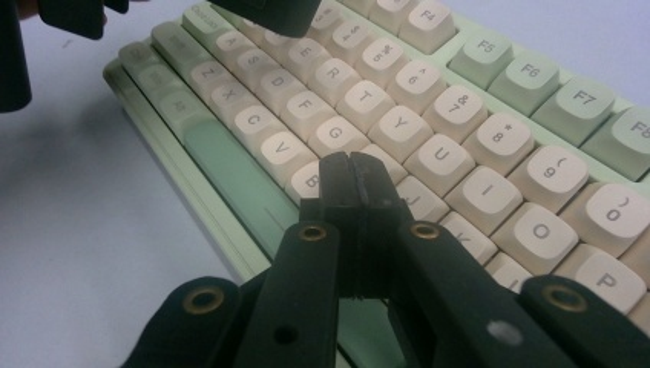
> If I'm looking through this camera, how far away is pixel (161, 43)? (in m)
0.161
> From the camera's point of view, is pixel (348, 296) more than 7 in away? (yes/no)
no
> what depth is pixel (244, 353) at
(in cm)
4.7
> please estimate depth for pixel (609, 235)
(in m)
0.093
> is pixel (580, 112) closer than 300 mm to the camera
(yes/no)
yes
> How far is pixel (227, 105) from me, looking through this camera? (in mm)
137
